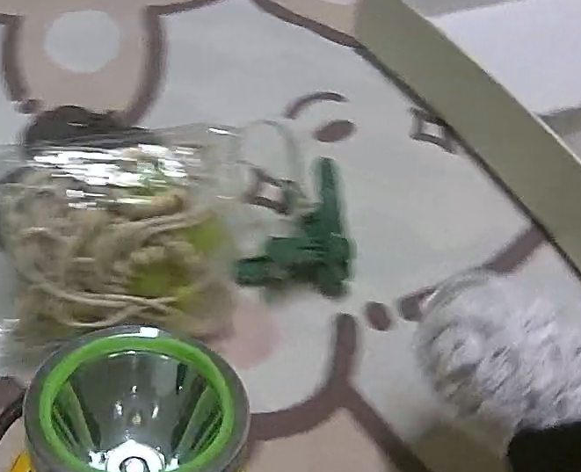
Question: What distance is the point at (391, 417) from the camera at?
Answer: 24.8 centimetres

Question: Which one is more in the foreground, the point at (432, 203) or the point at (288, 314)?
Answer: the point at (288, 314)

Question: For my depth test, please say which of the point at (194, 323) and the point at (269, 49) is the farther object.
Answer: the point at (269, 49)

